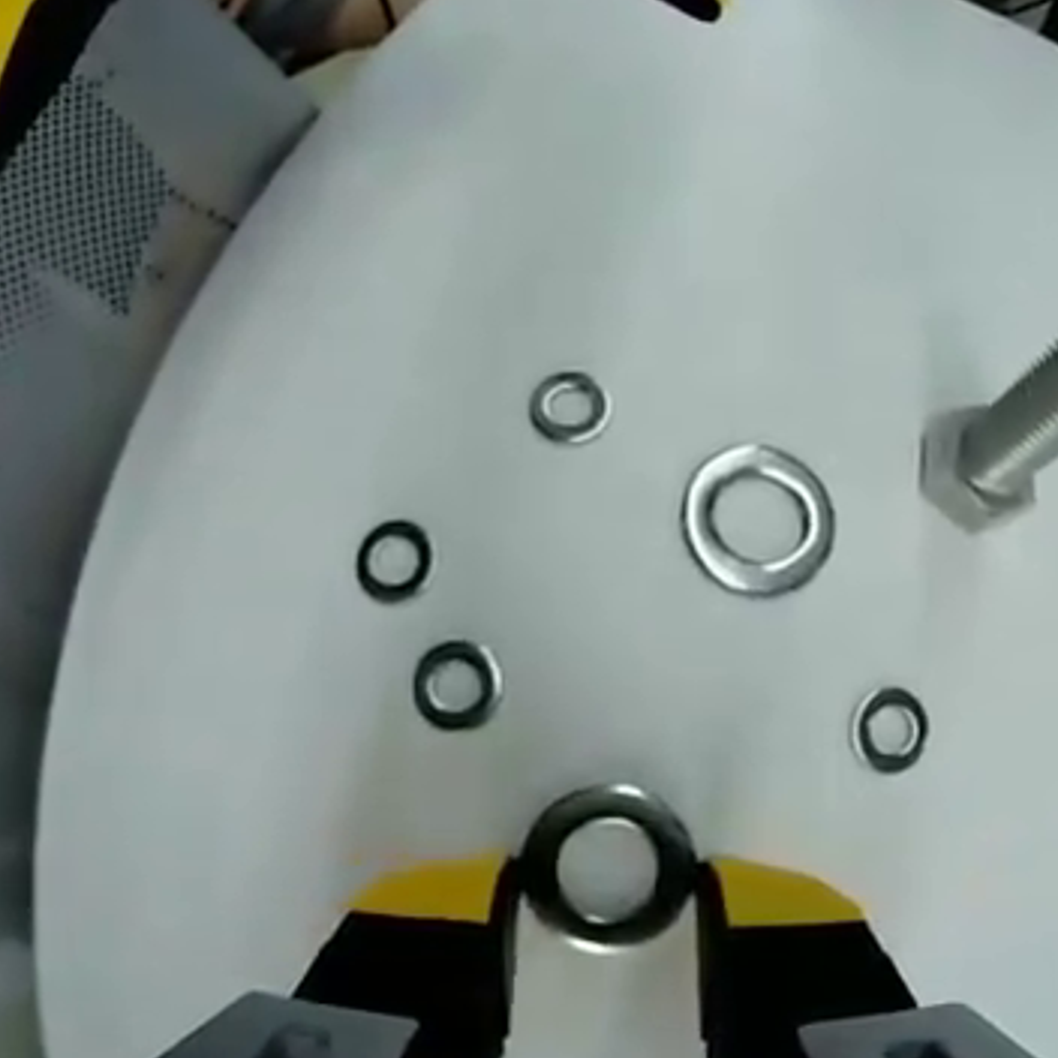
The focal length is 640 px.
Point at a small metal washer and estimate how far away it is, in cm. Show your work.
Pixel: (569, 434)
Edges: (530, 407), (608, 407)
Size in pixels = 608 − 530 = 78 px
True size ≈ 1.9 cm
Distance = focal length × true size / size in pixels = 640 × 1.9 / 78 = 15.6 cm
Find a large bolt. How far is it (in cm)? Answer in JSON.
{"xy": [984, 452], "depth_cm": 12.3}
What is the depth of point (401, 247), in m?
0.17
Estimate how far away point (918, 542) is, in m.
0.14
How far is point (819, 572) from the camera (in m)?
0.14
